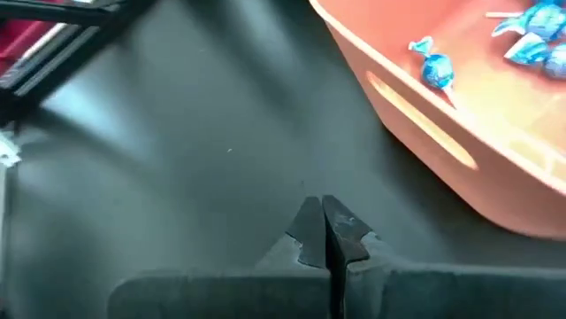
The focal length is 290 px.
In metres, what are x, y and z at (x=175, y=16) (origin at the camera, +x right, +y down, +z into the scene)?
(-0.166, -0.214, 0.423)

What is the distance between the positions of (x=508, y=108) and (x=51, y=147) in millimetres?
558

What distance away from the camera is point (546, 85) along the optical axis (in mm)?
183

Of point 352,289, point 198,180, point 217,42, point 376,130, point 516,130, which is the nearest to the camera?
point 352,289

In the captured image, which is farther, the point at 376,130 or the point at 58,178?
the point at 58,178

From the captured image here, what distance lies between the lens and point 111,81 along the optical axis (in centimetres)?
43.0

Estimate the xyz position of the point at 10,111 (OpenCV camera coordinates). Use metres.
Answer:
(-0.459, -0.083, 0.471)

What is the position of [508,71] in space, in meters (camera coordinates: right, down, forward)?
(0.152, -0.062, 0.195)

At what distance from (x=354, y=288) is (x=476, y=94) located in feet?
0.637

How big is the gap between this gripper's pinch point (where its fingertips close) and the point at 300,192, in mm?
122

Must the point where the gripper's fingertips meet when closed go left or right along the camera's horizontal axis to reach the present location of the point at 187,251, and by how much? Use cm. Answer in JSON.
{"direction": "left", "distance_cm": 10.0}

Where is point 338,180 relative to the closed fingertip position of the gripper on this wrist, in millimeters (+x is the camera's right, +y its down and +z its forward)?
(28, -4, 112)

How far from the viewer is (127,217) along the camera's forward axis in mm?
304

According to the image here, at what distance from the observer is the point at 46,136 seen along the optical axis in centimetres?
45.3

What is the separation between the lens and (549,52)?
18.4 cm

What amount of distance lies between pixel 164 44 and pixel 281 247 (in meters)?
0.423

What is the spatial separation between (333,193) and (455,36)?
15.3 cm

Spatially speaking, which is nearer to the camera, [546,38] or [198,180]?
[546,38]

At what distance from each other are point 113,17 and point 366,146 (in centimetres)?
47.3

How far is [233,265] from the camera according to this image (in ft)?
0.759

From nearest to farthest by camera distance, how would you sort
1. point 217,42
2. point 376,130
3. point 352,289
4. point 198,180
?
point 352,289, point 376,130, point 198,180, point 217,42

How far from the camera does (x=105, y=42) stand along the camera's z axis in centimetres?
47.9

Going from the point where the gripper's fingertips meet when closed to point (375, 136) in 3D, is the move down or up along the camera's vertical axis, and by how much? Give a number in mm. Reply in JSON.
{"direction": "up", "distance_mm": 38}

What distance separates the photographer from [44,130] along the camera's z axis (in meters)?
0.461

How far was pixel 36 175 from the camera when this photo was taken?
41.7 cm

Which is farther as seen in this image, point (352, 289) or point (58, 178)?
point (58, 178)

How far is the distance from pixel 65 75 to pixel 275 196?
19.18 inches
